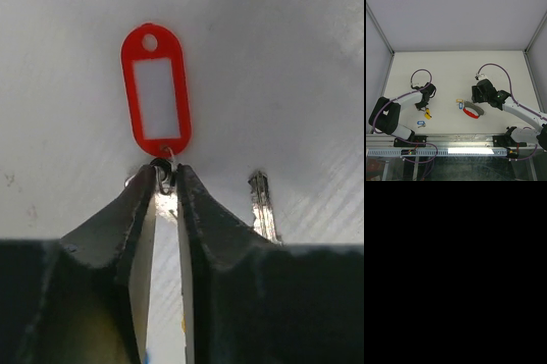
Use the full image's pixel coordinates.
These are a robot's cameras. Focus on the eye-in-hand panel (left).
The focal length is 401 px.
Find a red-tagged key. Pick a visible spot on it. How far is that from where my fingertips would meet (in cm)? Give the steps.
Where the fingertips would meet: at (167, 173), depth ≈ 14.9 cm
Red-tagged key: at (155, 90), depth ≈ 14.5 cm
Forward = object depth - fingertip depth = 14.5 - 14.9 = -0.4 cm
Right of the fingertips ≈ -0.4 cm
Down from the fingertips ≈ -3.0 cm
Total distance = √(forward² + right² + down²) = √((-0.4)² + (-0.4)² + (-3.0)²) = 3.1 cm
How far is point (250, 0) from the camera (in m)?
0.125
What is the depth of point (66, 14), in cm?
14.5
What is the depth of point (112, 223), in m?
0.089
